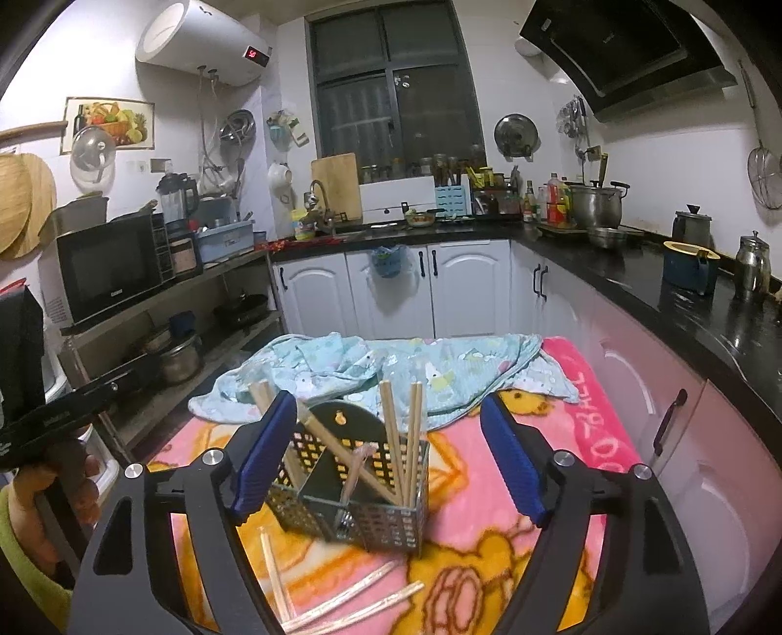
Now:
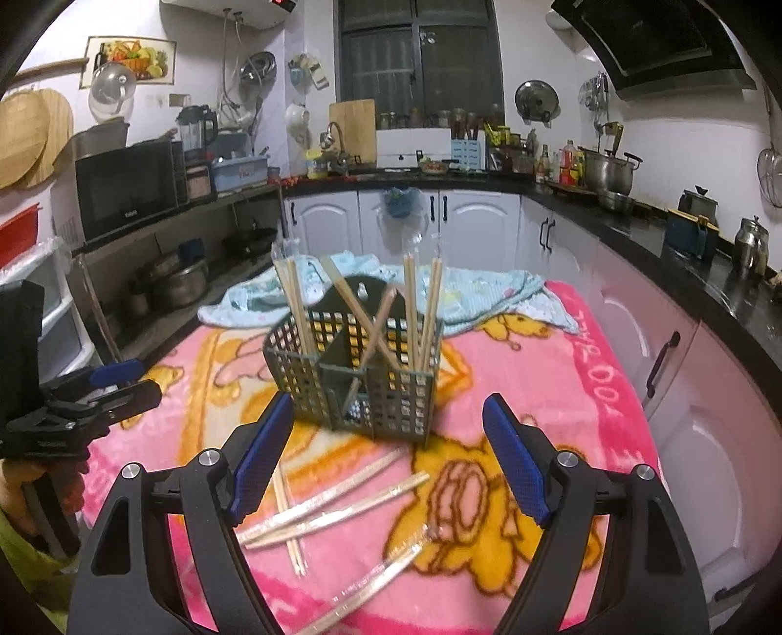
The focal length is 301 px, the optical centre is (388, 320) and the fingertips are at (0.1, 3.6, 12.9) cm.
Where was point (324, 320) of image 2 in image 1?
[306, 441]
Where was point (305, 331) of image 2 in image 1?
[288, 453]
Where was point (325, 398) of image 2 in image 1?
[315, 518]
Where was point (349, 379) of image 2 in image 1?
[335, 508]
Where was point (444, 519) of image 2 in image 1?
[439, 624]
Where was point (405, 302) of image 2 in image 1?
[385, 428]
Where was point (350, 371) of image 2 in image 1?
[335, 503]
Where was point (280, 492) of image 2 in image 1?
[280, 599]
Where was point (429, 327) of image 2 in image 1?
[412, 452]
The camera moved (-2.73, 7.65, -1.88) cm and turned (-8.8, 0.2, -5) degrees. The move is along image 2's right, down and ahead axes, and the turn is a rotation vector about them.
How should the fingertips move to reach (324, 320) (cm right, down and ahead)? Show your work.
In image 1: (306, 441)
Lens distortion: too large to triangulate
Depth ≈ 33.8 cm
Right of the camera ≈ -7.3 cm
Down from the camera ≈ -0.1 cm
From the fingertips = (right, down, depth) - fingertips = (-7.3, -0.1, 33.8) - (0.1, 3.6, 12.9) = (-7.4, -3.7, 20.9) cm
Between the fingers? no
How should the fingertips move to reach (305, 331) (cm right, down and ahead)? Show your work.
In image 1: (288, 453)
Lens distortion: too large to triangulate
Depth ≈ 32.8 cm
Right of the camera ≈ -9.3 cm
Down from the camera ≈ 1.3 cm
From the fingertips = (right, down, depth) - fingertips = (-9.3, 1.3, 32.8) - (0.1, 3.6, 12.9) = (-9.4, -2.3, 19.9) cm
Between the fingers? no
